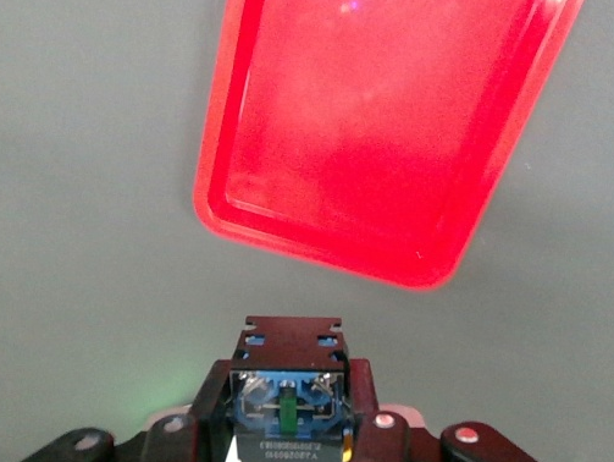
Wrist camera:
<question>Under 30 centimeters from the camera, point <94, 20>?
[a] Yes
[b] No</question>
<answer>b</answer>
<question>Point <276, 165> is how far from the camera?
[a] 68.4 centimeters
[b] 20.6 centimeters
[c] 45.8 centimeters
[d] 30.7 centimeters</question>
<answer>c</answer>
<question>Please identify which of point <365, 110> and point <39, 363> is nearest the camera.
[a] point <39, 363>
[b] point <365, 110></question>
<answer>b</answer>
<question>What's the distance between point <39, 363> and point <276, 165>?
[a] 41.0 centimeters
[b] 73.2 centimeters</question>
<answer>a</answer>
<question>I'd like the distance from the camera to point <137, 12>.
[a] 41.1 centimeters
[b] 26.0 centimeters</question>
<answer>a</answer>
